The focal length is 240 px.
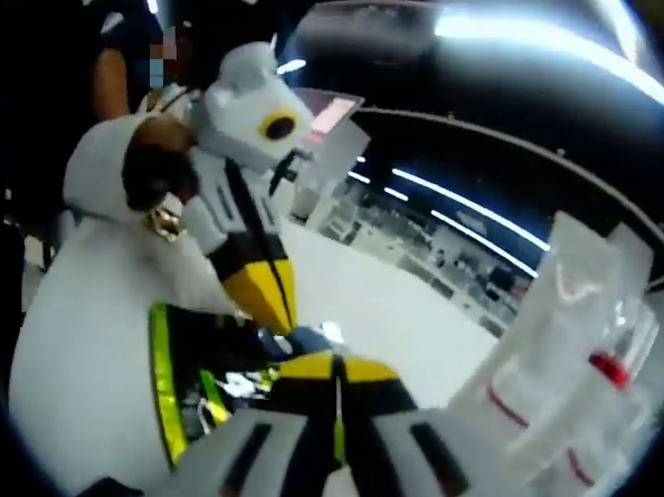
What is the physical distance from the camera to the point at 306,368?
91 mm

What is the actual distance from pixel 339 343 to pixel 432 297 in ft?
2.211

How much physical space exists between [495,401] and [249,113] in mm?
192

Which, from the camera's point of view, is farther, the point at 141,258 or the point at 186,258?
the point at 186,258

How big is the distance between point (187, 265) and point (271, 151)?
0.402 ft

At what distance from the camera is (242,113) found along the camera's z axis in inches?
4.65

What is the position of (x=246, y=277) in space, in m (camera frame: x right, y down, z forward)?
(-0.047, 0.016, 0.121)

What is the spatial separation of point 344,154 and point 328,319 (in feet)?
15.908

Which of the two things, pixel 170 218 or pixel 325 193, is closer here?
pixel 170 218

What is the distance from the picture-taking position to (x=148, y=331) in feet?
0.322

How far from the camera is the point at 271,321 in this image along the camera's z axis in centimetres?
13.0

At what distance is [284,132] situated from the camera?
147 millimetres

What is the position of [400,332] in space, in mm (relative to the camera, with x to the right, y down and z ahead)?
(99, 122, 315)

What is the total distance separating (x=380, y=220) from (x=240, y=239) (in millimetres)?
5360

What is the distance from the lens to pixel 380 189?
5125 millimetres

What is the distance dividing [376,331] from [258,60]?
0.300m

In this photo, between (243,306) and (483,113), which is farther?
(483,113)

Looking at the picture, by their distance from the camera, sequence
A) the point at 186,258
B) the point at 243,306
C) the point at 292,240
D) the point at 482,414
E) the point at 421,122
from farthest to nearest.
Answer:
1. the point at 421,122
2. the point at 292,240
3. the point at 186,258
4. the point at 243,306
5. the point at 482,414

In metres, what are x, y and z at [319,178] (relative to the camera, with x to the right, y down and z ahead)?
(-0.256, -1.372, 4.420)

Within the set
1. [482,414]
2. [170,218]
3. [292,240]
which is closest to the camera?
[482,414]

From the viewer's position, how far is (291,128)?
147mm

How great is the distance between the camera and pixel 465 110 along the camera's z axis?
2.187 metres

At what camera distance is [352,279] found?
435 mm
